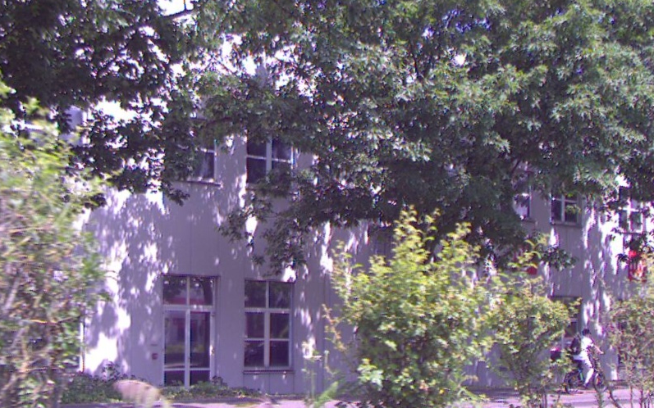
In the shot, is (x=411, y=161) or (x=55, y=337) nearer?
(x=55, y=337)

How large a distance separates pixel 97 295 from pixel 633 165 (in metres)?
25.4

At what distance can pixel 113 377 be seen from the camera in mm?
2388

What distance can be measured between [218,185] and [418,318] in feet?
76.7

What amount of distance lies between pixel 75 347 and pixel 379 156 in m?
15.1

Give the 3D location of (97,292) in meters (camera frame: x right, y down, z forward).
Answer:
(-1.02, 0.37, 3.49)

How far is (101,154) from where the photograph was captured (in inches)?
605

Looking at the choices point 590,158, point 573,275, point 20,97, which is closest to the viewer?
point 20,97

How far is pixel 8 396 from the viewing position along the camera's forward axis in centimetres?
333

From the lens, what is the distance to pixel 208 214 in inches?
1046

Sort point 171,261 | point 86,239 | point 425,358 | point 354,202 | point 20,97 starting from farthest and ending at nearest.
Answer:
point 171,261
point 354,202
point 425,358
point 20,97
point 86,239

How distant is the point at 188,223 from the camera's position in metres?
26.2

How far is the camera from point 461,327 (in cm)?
409

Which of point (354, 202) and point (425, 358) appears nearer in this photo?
point (425, 358)

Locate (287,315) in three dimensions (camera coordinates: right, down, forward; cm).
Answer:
(-141, 378, 2811)

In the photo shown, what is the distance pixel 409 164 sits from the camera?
17564 mm

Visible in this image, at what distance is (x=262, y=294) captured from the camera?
2763 centimetres

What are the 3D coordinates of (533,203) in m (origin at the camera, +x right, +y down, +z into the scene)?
(8.75, 0.06, 35.64)

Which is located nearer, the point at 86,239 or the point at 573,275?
the point at 86,239

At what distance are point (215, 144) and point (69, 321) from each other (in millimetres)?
23866

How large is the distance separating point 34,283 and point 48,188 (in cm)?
44

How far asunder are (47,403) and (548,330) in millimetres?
4160

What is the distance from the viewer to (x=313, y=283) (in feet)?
94.1
